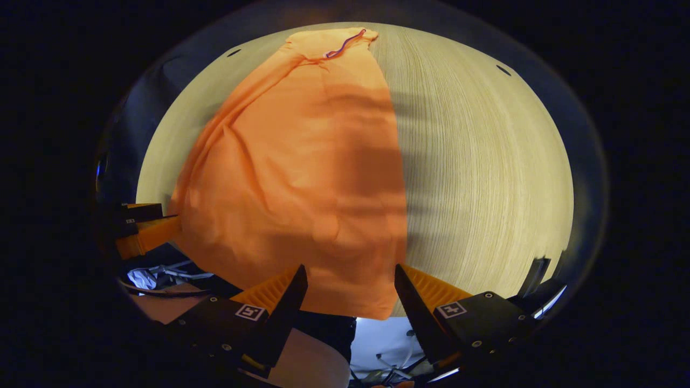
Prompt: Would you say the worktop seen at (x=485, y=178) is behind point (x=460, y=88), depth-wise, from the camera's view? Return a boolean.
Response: False

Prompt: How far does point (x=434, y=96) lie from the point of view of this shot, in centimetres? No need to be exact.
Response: The camera is 18 cm from point (x=434, y=96).

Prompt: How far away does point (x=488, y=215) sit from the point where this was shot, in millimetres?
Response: That's 145 mm.

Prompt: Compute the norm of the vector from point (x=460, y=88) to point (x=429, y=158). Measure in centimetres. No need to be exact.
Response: 18 cm

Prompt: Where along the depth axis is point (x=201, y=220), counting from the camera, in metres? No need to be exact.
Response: Maybe 0.18 m.

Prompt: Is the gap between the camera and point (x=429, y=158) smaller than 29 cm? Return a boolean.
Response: True

